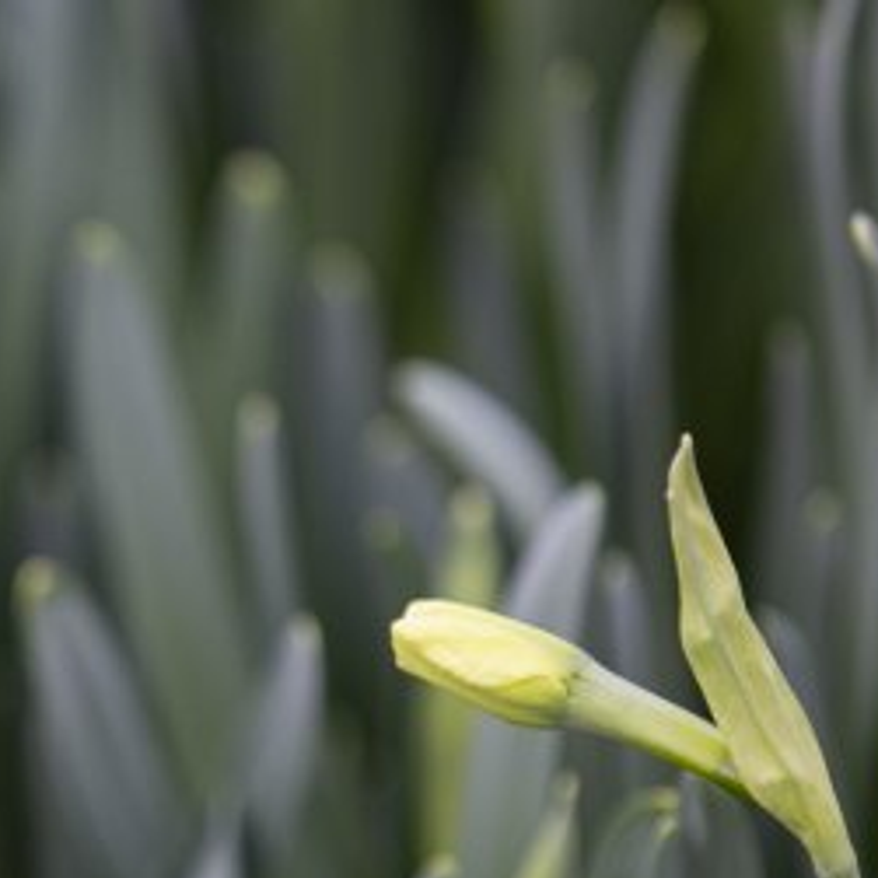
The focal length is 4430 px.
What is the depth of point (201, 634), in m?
0.671
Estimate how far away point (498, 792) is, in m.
0.601
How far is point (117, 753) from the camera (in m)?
0.646
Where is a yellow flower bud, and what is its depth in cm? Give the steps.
Pixel: (550, 683)
Endpoints: (397, 620), (743, 788)
Span in pixels = √((743 - 397)² + (788 - 620)²) = 385 px
Actual span ≈ 4.3 cm
Depth = focal length × actual span / span in pixels = 4430 × 4.3 / 385 = 49.5 cm
